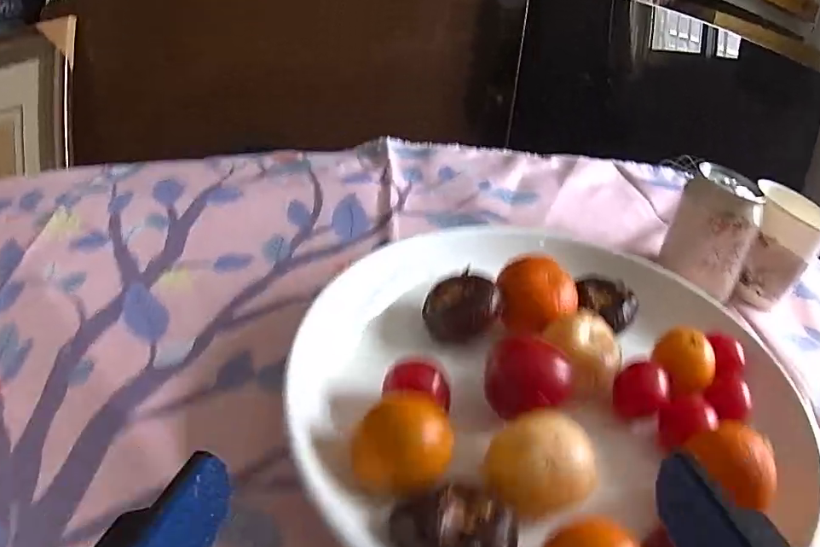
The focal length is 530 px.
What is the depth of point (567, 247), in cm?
32.3
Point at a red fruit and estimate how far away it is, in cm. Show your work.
Position in the image: (527, 370)
Edge pixels: (484, 384), (568, 360)
Apparent size = √((568 - 484)² + (384 - 360)²) = 87 px
Actual size ≈ 3.8 cm
Depth = focal length · actual size / apparent size = 530 · 3.8 / 87 = 23.1 cm
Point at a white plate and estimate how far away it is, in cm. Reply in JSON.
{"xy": [361, 324], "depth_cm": 25.2}
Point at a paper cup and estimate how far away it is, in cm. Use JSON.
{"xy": [797, 228], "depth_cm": 30.9}
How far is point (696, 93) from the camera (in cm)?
102.7
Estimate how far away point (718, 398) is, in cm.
23.6
